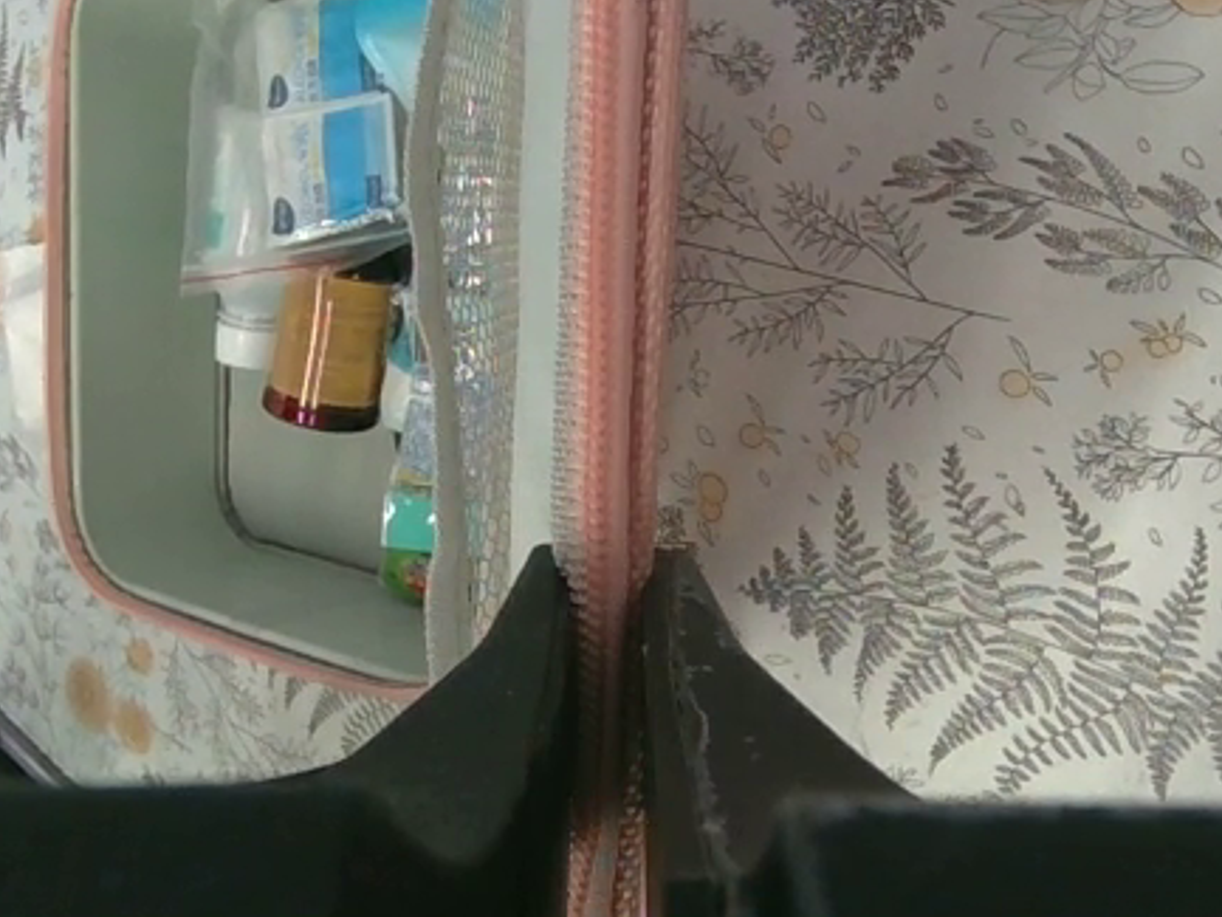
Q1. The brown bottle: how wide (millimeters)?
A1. 41

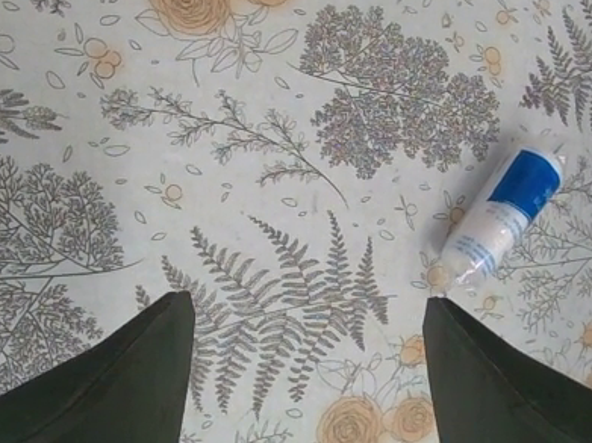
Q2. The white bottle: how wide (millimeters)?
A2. 30

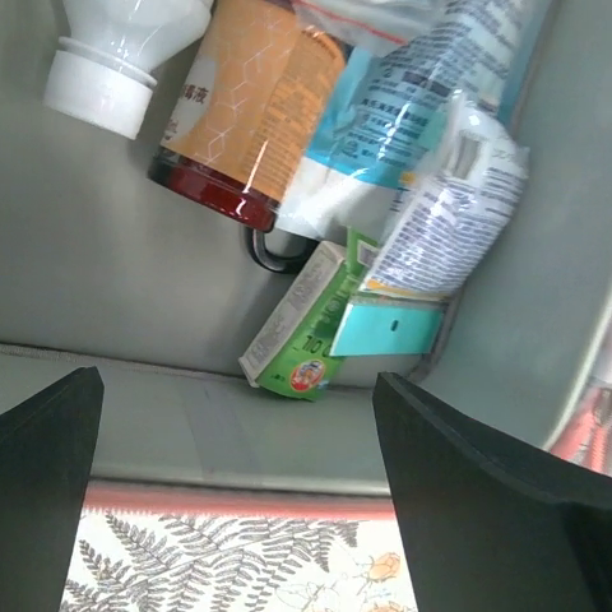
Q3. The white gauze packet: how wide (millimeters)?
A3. 67

